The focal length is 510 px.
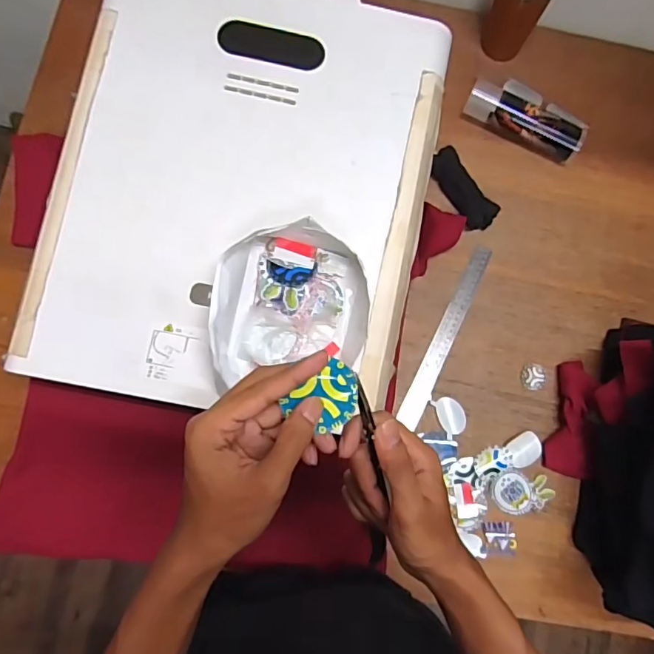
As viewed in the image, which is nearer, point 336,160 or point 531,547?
point 336,160

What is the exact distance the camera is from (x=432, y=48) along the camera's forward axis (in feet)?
2.04

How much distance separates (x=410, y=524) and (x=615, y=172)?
2.343ft

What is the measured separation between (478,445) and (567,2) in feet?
2.58

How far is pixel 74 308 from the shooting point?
1.867 feet

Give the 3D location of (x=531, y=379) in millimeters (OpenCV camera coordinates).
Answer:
(297, 76, 716)

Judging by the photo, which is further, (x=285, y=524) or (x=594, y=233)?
(x=594, y=233)

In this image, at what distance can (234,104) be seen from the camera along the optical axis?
61.2cm

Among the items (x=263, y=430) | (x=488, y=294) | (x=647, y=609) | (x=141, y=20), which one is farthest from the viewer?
(x=488, y=294)

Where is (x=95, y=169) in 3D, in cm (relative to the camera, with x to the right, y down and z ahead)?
(-25.2, -17.0, 59.3)

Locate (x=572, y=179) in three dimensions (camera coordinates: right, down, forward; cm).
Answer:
(38.2, -22.7, 78.2)

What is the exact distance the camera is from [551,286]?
0.74 metres

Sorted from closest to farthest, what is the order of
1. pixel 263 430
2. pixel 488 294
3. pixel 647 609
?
pixel 263 430 < pixel 647 609 < pixel 488 294

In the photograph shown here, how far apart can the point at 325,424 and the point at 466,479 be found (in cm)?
41.9

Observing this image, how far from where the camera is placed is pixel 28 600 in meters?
1.42

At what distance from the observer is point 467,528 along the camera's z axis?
672mm

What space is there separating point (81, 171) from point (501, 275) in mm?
554

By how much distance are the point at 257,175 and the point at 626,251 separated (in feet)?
1.88

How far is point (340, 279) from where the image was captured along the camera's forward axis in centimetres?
57.0

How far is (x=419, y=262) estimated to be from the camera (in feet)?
2.37

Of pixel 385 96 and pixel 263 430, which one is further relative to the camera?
pixel 385 96

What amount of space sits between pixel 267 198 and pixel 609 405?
50.5cm

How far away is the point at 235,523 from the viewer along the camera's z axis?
322 mm
